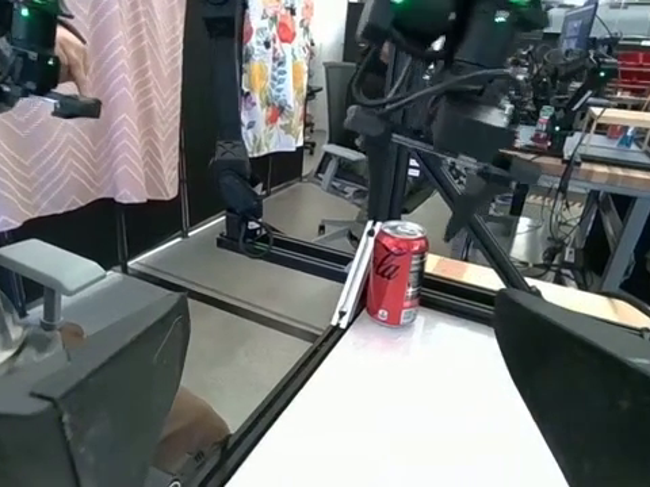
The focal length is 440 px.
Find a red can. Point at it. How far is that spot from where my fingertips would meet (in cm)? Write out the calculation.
Where the fingertips would meet: pixel (344, 317), depth ≈ 10.9 cm
Red can: pixel (401, 249), depth ≈ 50.5 cm
Ahead = object depth - fingertip depth = 50.5 - 10.9 = 39.6 cm
Right of the fingertips ≈ 10.4 cm
Down from the fingertips ≈ -1.1 cm
Total distance = √(ahead² + right² + down²) = √(39.6² + 10.4² + (-1.1)²) = 41.0 cm
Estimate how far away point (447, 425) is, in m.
0.411
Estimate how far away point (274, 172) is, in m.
3.537
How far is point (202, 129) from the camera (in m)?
2.702
